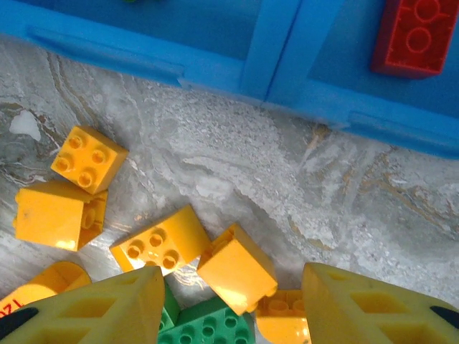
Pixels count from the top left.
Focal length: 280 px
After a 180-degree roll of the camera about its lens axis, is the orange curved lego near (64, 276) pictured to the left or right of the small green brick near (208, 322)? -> Right.
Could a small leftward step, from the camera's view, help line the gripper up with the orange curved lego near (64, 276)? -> Yes.
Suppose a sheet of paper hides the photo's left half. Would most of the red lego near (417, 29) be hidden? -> No.
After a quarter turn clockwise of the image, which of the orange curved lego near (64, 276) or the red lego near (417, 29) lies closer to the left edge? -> The orange curved lego.
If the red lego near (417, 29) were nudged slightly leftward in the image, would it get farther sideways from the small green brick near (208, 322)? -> No.
